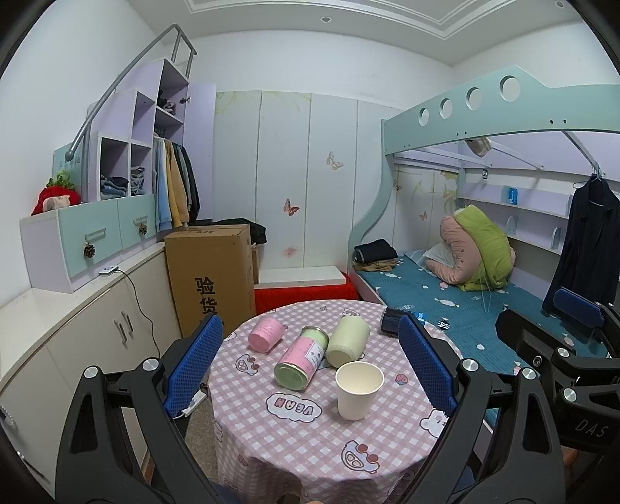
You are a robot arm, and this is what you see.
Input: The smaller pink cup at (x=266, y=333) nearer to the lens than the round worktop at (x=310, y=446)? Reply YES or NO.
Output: NO.
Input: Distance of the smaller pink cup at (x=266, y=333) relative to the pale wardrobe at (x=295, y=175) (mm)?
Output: 1547
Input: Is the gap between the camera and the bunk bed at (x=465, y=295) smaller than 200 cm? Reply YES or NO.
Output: YES.
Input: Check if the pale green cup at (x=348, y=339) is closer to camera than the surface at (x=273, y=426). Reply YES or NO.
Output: NO.
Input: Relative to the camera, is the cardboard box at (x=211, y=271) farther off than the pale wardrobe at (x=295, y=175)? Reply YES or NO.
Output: NO.
